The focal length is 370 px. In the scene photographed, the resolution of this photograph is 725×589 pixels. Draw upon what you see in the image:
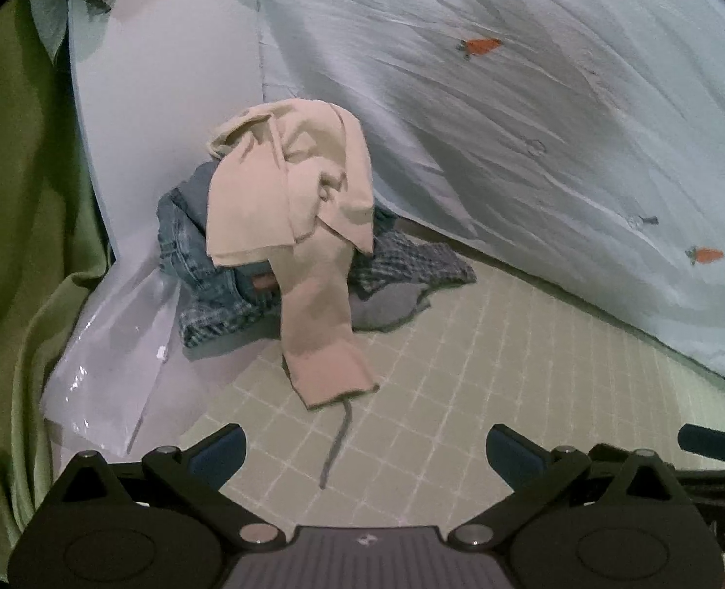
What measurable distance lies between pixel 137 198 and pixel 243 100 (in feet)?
0.934

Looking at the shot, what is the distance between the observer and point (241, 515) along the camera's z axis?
6.0cm

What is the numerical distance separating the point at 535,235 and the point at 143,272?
1.926 feet

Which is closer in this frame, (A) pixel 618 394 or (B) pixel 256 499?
(B) pixel 256 499

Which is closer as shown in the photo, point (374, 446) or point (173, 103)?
point (374, 446)

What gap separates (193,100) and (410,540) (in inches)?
24.84

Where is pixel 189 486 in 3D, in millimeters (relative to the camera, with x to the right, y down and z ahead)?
(-41, 44, 70)

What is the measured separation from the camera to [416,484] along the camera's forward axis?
29.8 cm

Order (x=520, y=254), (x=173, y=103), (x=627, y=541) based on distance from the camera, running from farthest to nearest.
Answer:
(x=520, y=254)
(x=173, y=103)
(x=627, y=541)

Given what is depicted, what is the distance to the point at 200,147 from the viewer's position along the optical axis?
53.3cm

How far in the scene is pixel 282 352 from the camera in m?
0.379

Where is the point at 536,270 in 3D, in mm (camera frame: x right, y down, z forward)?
(298, -48, 580)

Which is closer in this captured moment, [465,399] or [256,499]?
[256,499]

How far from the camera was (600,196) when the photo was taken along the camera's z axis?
45.7 centimetres

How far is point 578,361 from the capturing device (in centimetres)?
45.5

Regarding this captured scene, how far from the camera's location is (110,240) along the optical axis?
42.2 cm

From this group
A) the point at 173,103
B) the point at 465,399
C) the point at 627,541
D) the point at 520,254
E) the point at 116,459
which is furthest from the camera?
the point at 520,254

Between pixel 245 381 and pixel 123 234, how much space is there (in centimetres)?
28.9

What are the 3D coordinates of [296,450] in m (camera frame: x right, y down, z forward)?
(-0.063, 0.144, 0.313)

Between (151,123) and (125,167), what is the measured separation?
7.8 cm

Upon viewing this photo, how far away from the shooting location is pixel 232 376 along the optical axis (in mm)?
373

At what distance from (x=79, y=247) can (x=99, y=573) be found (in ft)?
1.747

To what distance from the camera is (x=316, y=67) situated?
0.569 metres
